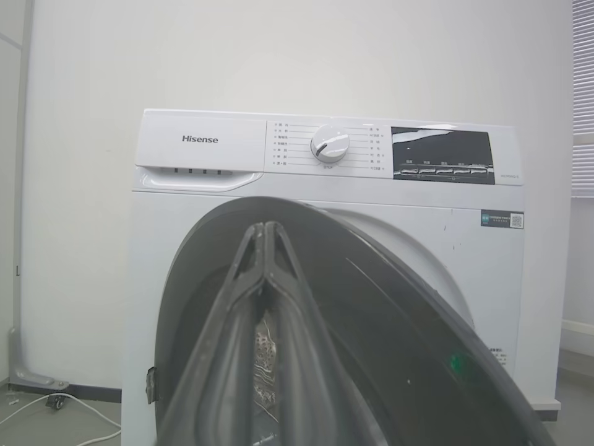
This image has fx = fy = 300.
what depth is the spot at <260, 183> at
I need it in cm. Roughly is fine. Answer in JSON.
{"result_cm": 46}
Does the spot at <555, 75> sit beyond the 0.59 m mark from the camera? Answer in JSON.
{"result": true}
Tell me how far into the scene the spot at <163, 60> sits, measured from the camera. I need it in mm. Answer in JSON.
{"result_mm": 997}
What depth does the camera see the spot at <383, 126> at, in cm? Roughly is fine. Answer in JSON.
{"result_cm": 48}
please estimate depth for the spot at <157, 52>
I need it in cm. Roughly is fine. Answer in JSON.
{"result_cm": 99}
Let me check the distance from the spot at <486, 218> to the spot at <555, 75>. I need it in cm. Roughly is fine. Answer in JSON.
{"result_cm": 104}
